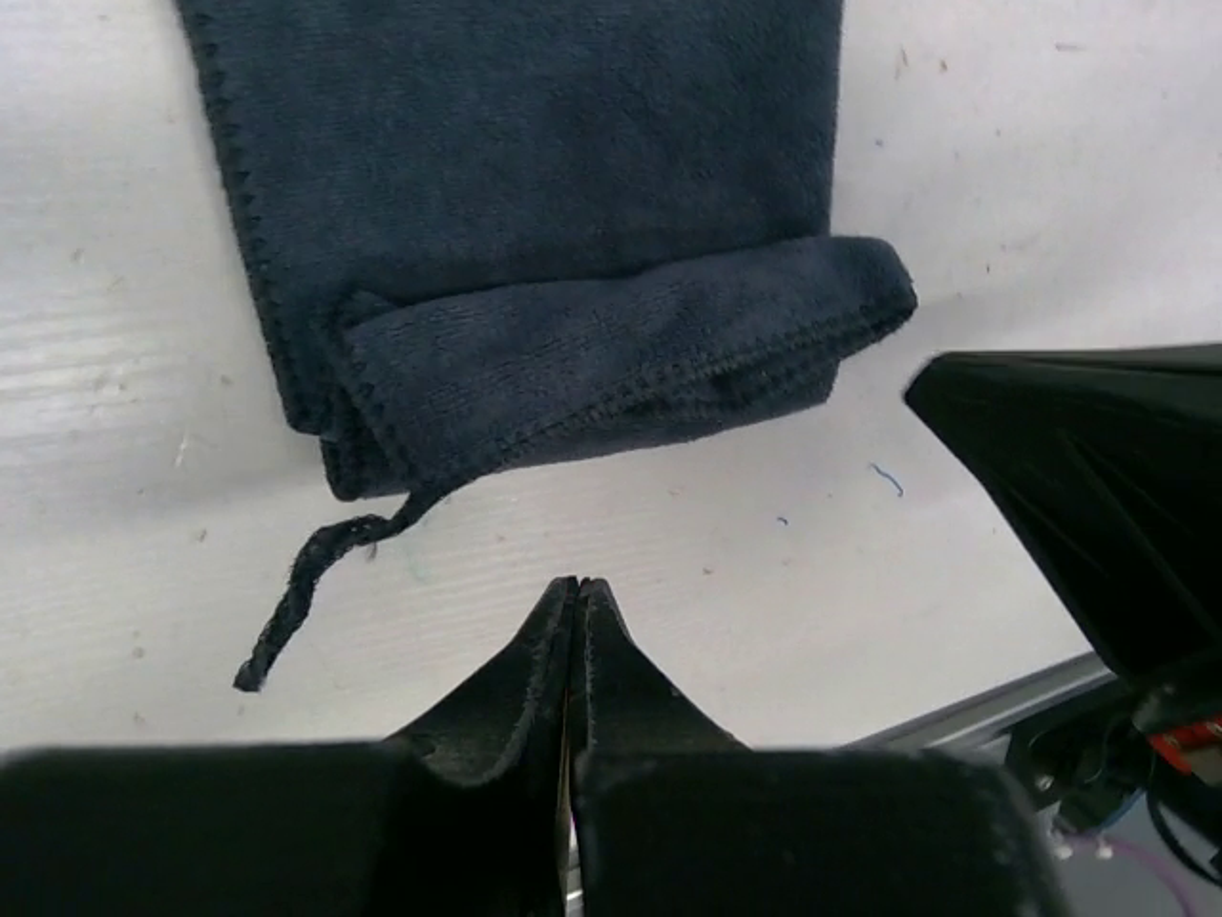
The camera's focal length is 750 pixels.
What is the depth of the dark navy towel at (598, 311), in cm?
17.8
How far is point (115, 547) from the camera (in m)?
0.17
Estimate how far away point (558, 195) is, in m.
0.17
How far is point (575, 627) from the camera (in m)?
0.11
